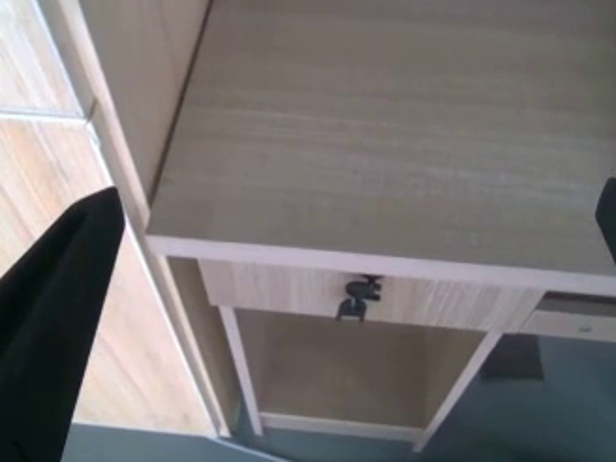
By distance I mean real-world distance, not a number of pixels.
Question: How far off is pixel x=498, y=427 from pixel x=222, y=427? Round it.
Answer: roughly 47 cm

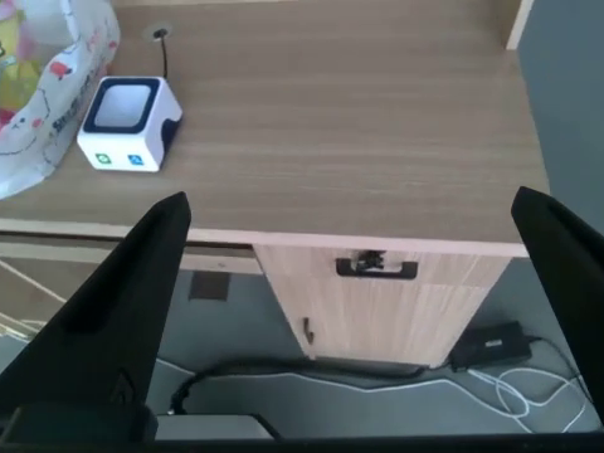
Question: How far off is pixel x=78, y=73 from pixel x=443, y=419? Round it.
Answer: roughly 98 cm

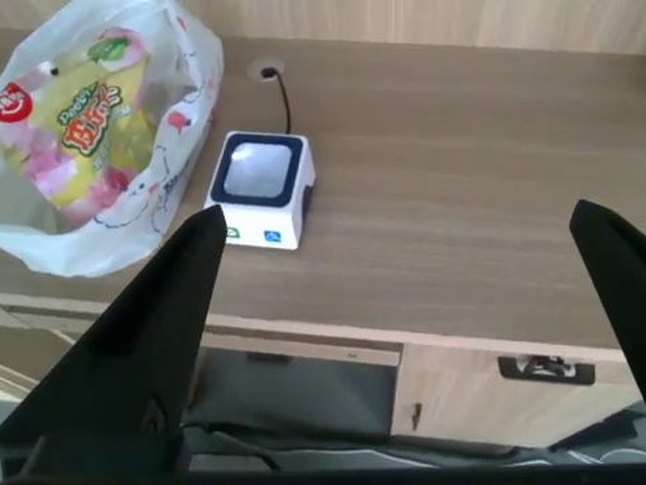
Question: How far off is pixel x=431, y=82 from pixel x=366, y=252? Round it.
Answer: roughly 31 cm

